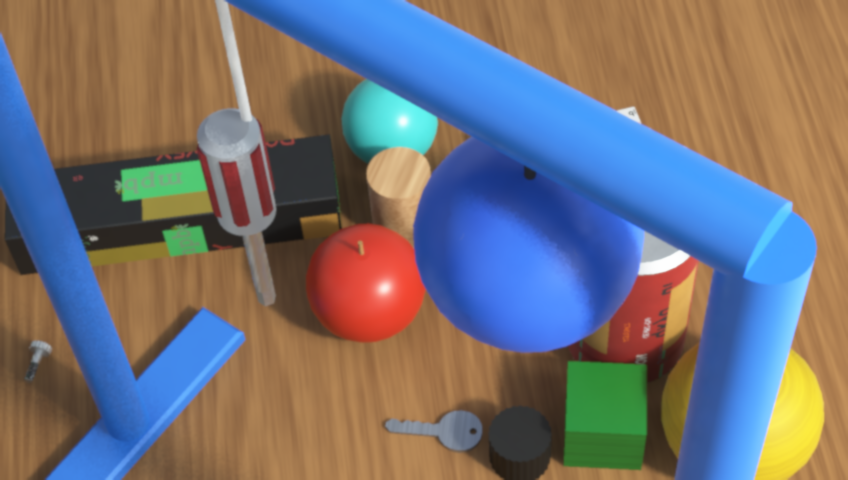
Prompt: Say the depth of the key near (445,430). (Unit: mm) No need to be exact.
Response: 901

Prompt: How far does the bolt near (38,353) lie from the point of view of this shot (mm)? No need to be exact.
Response: 934

Prompt: What is the distance between the spot at (441,27) and the cube near (605,415), measured point to point (mm)? No need to be exact.
Response: 455

Prompt: The key near (445,430) and the bolt near (38,353): distance (mm)? No need to be exact.
Response: 233

Prompt: Distance from the spot at (725,363) to the spot at (569,20) (mm)? No need to be exact.
Response: 648

Prompt: I need the depth offset of the spot at (569,20) relative to the spot at (637,427), please. (Unit: mm) No need to be exact.
Response: 208

Prompt: Find the depth of the cube near (605,415). (Unit: mm) No need to be exact.
Response: 860

Prompt: depth of the cap near (520,443)
(Unit: mm) No need to be exact.
Response: 869

